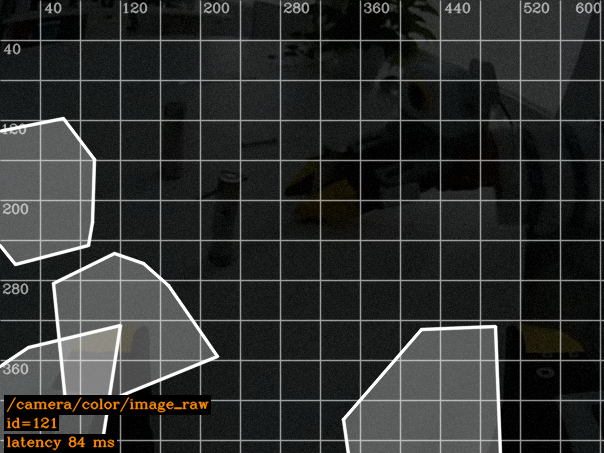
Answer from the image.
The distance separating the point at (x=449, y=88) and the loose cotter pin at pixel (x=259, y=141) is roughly 22.1 cm.
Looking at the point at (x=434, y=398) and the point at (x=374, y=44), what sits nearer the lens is the point at (x=434, y=398).
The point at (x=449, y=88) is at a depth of 20.2 cm.
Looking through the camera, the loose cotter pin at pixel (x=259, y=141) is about 35.5 cm away.
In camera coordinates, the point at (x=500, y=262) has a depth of 28.1 cm.
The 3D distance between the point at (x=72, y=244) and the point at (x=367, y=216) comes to 24.7 cm.
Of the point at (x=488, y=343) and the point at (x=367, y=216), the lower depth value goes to the point at (x=488, y=343).
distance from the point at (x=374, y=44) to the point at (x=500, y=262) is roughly 72.6 cm
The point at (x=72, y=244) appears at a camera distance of 17.2 cm.
